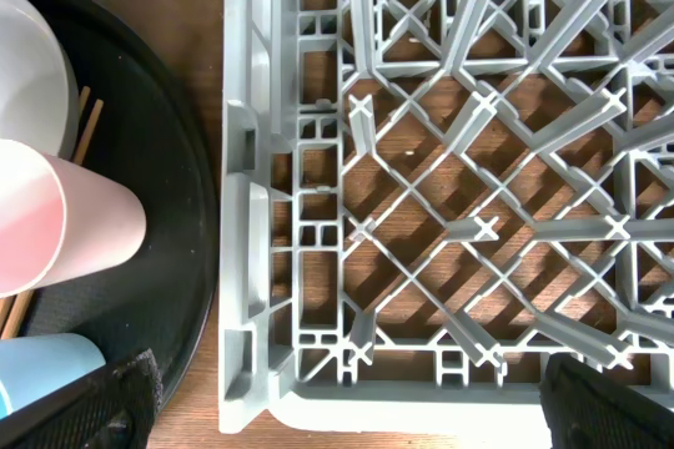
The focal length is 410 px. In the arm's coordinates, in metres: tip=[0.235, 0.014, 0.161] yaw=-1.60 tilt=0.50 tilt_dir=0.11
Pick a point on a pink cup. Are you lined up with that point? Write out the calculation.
Pink cup: pixel (50, 222)
Spot straight below the gripper: (369, 292)
Error right in the picture ≈ -0.203 m
Error up in the picture ≈ 0.045 m
Picture right, in the arm's axes = (cos(yaw), sin(yaw)) = (cos(-1.60), sin(-1.60)) = (-0.029, -1.000)
Picture up, in the arm's axes = (-sin(yaw), cos(yaw)) = (1.000, -0.029)
Move = error right × picture right + error up × picture up = -0.203 × (-0.029, -1.000) + 0.045 × (1.000, -0.029) = (0.051, 0.202) m
Goal = tip + move = (0.235, 0.014) + (0.051, 0.202) = (0.286, 0.216) m
Length of the move = √(0.051² + 0.202²) = 0.208 m
Lined up (within 0.02 m)? 0.208 ≥ 0.02, so no
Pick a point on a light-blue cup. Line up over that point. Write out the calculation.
Light-blue cup: pixel (9, 372)
Spot straight below the gripper: (369, 292)
Error right in the picture ≈ -0.181 m
Error up in the picture ≈ -0.035 m
Picture right, in the arm's axes = (cos(yaw), sin(yaw)) = (cos(-1.60), sin(-1.60)) = (-0.029, -1.000)
Picture up, in the arm's axes = (-sin(yaw), cos(yaw)) = (1.000, -0.029)
Move = error right × picture right + error up × picture up = -0.181 × (-0.029, -1.000) + (-0.035) × (1.000, -0.029) = (-0.030, 0.182) m
Goal = tip + move = (0.235, 0.014) + (-0.030, 0.182) = (0.205, 0.196) m
Length of the move = √((-0.030)² + 0.182²) = 0.184 m
Lined up to begin with (within 0.02 m)? 0.184 ≥ 0.02, so no
